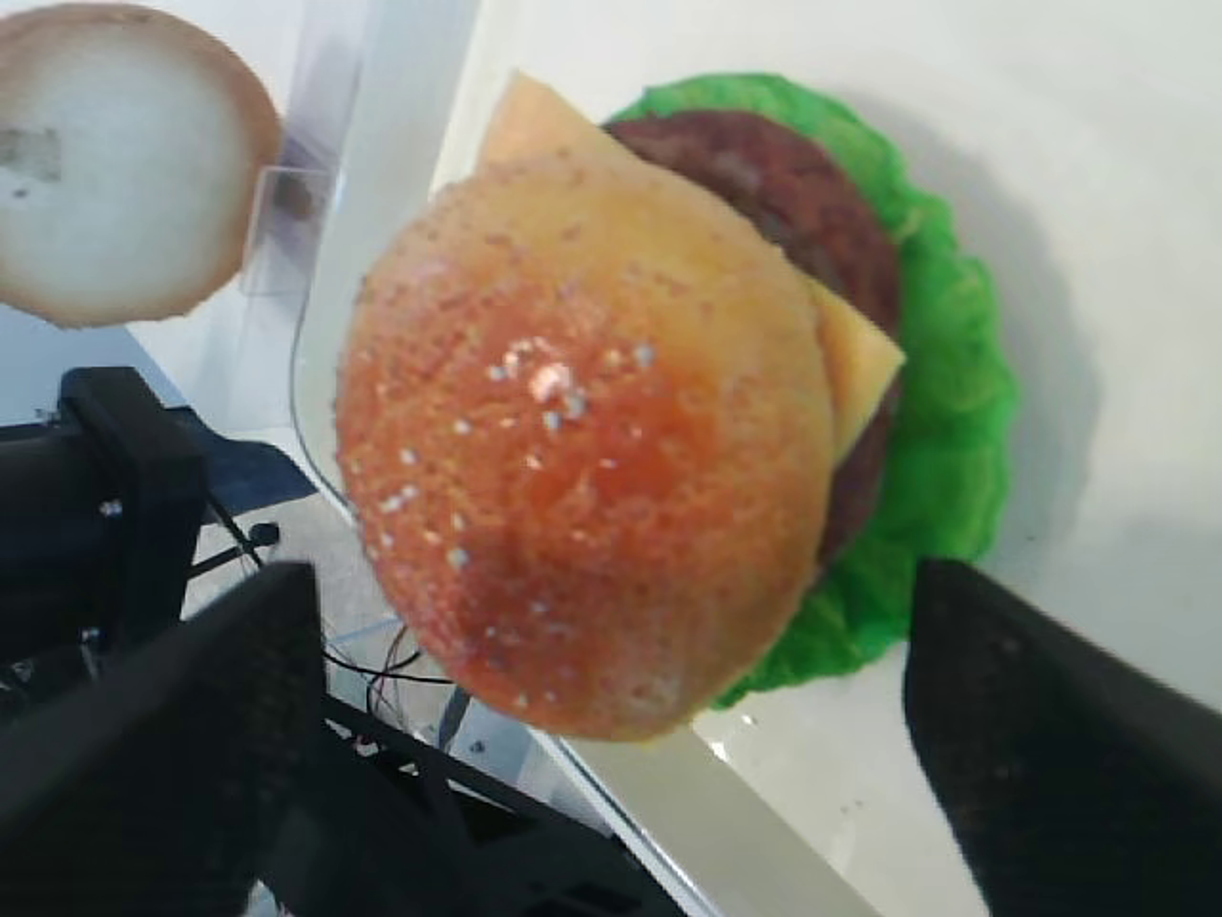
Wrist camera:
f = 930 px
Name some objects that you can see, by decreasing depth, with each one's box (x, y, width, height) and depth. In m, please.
yellow cheese slice: [479, 73, 426, 387], 0.162 m
green lettuce leaf: [613, 75, 405, 632], 0.146 m
brown burger patty: [607, 109, 294, 455], 0.140 m

